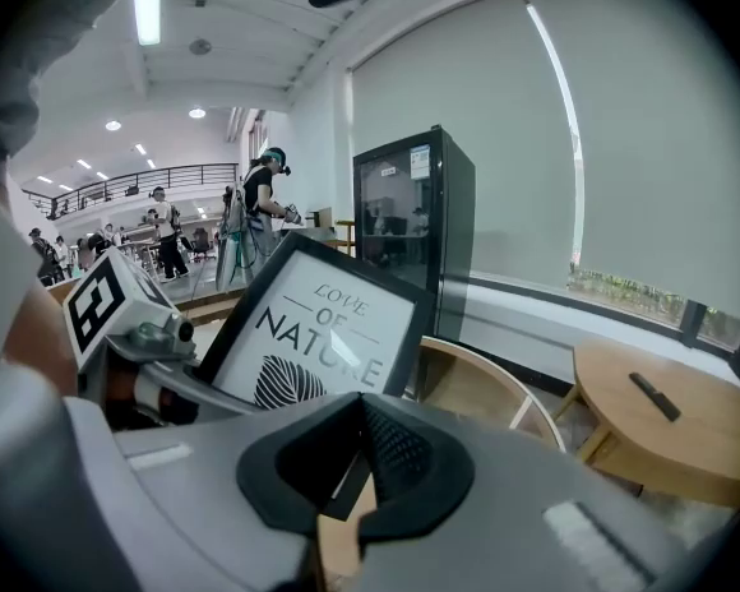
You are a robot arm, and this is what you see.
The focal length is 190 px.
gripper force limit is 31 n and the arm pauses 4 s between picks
Prompt: How far away from the viewer does the black cabinet @ <415, 220> sit? Round it.
Response: 60 centimetres

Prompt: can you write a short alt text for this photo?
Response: a wrist-level view of a gripper by a framed sign, with a dark glass-door fridge and people working in a bright, open room.

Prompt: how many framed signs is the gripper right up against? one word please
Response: one

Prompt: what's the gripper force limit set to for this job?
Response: the gripper force limit is 31 n.

Prompt: At what distance from the camera does the spot at pixel <382, 246> appear? Round it.
Response: 72 centimetres

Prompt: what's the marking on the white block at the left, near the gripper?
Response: a black and white square marker pattern

Prompt: the depth at the spot at pixel <384, 165>? Round it.
Response: 61 centimetres

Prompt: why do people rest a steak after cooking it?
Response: so it keeps more of its juices when cut

